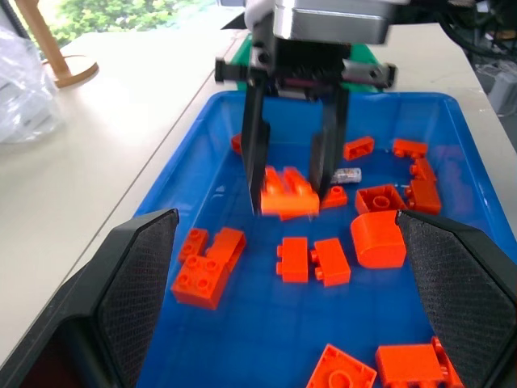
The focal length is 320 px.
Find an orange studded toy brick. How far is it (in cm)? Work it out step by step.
Pixel: (333, 270)
Opposite edges: (324, 240), (336, 285)
Span in pixels = sqrt((336 - 324)**2 + (285 - 240)**2) = 47 px
Real span ~ 3.2 cm
Distance from the camera = focal length * real span / span in pixels = 320 * 3.2 / 47 = 21.8 cm
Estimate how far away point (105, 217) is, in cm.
30.2
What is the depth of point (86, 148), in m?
0.404
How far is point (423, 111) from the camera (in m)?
0.290
